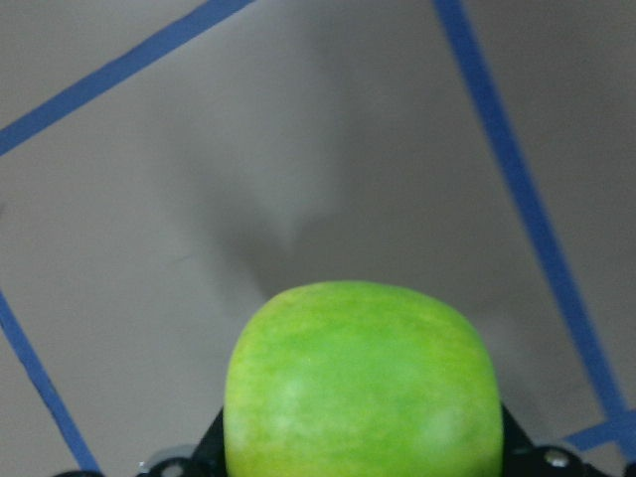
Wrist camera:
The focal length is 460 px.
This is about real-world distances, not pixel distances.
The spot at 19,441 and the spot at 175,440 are 85 mm apart.
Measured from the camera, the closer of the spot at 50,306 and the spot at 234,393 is the spot at 234,393.
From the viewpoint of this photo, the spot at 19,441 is 237 mm away.
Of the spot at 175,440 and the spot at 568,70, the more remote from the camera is the spot at 175,440.
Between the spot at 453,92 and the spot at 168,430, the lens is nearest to the spot at 453,92.
